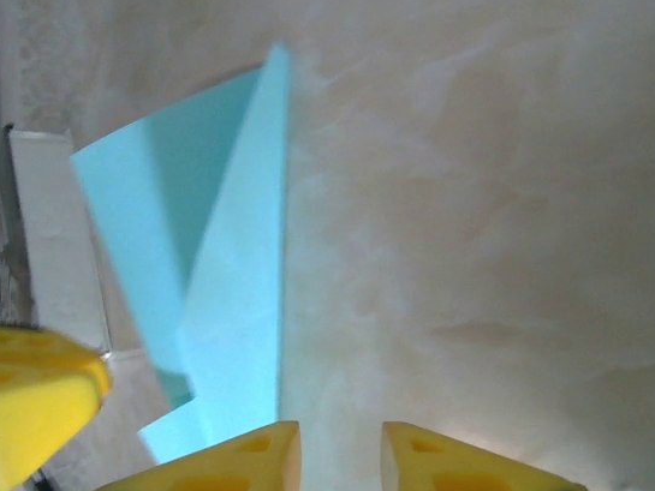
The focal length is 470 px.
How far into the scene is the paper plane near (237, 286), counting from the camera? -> 164 millimeters
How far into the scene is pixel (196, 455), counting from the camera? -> 75 millimeters
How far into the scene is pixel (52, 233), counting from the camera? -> 312 millimeters
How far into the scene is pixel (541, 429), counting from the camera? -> 100 millimeters
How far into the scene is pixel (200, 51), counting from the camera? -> 206 millimeters
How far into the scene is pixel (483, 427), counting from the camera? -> 110 millimeters
